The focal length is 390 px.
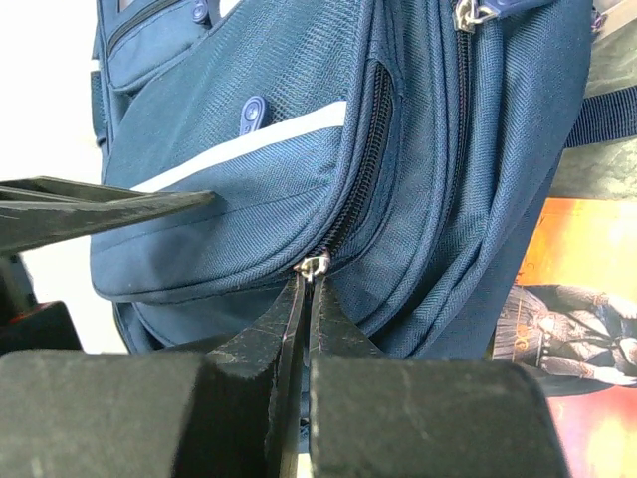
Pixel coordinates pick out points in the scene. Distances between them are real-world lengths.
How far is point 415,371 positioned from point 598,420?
0.197m

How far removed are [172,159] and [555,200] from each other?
0.622 feet

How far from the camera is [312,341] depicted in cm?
8.7

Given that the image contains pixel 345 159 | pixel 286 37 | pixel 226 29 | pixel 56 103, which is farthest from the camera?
pixel 56 103

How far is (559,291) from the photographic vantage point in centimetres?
18.8

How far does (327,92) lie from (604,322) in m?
0.161

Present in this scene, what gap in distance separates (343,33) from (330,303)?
0.092 metres

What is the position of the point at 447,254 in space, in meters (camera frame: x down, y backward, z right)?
(0.007, -0.146, 0.045)

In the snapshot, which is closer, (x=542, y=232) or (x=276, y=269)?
(x=276, y=269)

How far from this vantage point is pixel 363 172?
5.28 inches

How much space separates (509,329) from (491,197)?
0.298 ft

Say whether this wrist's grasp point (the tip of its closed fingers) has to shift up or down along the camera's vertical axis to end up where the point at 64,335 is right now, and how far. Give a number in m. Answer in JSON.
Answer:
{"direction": "down", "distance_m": 0.026}

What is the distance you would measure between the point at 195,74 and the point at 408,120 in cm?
11.5

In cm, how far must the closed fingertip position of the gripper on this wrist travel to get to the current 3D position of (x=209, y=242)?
5.0

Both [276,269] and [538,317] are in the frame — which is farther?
[538,317]

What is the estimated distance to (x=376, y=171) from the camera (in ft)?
0.450

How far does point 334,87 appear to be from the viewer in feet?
0.445

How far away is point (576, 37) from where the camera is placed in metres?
0.144

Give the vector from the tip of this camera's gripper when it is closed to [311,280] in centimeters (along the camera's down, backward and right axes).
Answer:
(-0.4, 1.5, 0.0)

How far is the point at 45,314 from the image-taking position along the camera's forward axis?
16.8 centimetres

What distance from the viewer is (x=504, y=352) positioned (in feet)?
0.655

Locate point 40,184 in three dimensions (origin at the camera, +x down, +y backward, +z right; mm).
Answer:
(-22, -165, -122)

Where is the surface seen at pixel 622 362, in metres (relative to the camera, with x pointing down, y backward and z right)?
(0.056, -0.173, 0.132)

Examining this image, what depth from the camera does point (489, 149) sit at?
13.9cm

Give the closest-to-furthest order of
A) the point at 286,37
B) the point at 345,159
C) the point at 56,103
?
the point at 345,159 → the point at 286,37 → the point at 56,103

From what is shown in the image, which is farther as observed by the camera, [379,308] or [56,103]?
[56,103]

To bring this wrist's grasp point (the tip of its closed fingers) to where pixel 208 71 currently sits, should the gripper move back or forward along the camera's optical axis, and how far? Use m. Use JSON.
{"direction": "forward", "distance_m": 0.035}
